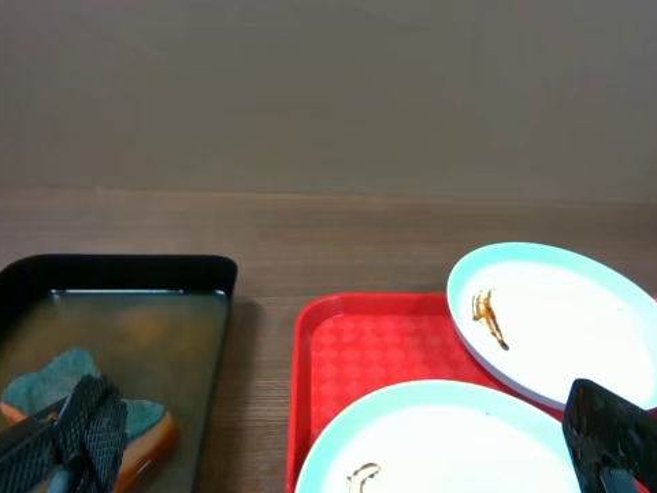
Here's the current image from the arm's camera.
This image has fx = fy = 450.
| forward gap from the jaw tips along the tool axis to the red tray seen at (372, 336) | 22.4 cm. |
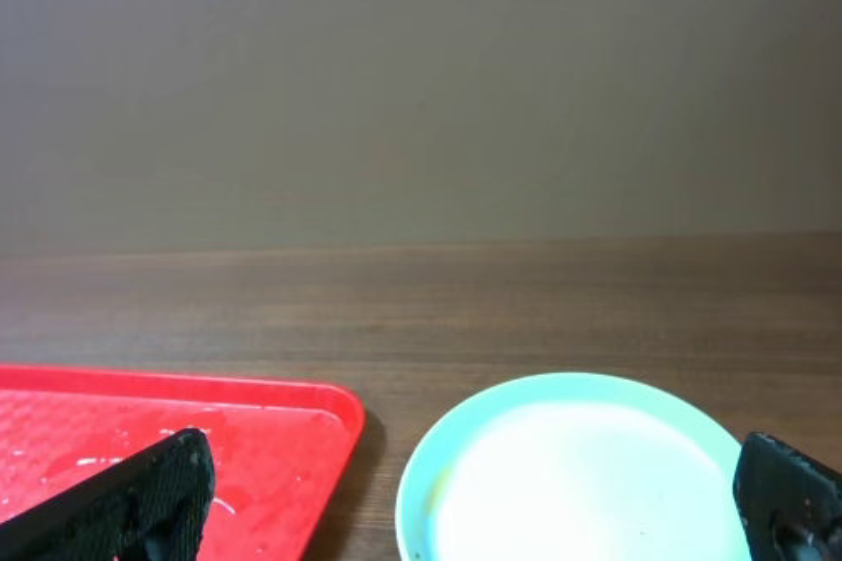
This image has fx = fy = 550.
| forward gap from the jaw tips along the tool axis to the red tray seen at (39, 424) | 23.4 cm. |
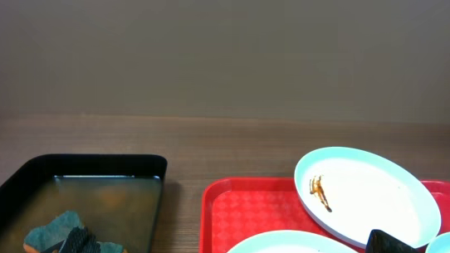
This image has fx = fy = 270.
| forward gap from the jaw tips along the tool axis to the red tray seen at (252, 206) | 21.7 cm. |
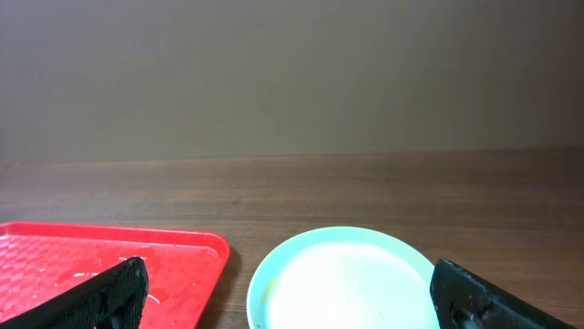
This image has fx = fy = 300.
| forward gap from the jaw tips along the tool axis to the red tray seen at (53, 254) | 23.3 cm. |
